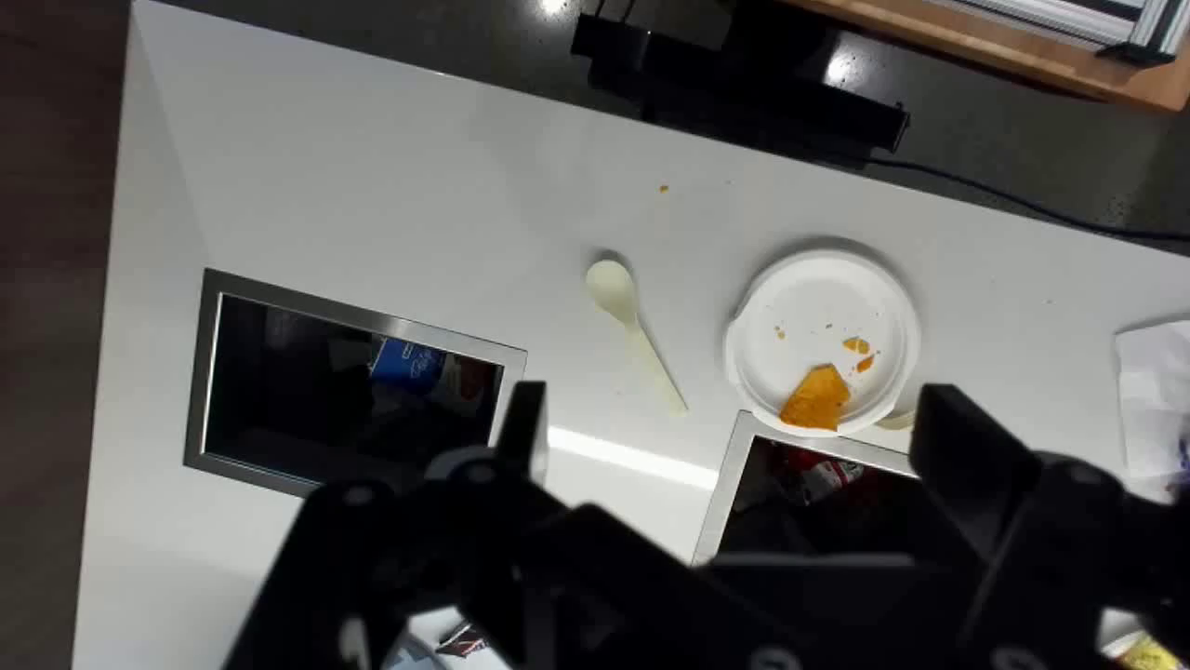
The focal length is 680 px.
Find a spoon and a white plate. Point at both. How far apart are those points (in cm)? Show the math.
Spoon: pixel (609, 280), depth ~ 54.5 cm
White plate: pixel (824, 299), depth ~ 53.9 cm
Gap in the image plane ~ 17.0 cm
Depth gap = 54.5 - 53.9 = 0.6 cm
Straight-line distance = sqrt(gap in the image plane**2 + depth gap**2) = sqrt(17.0**2 + 0.6**2) = 17.0 cm
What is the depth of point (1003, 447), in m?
0.127
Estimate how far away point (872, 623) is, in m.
0.085
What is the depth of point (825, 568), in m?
0.096
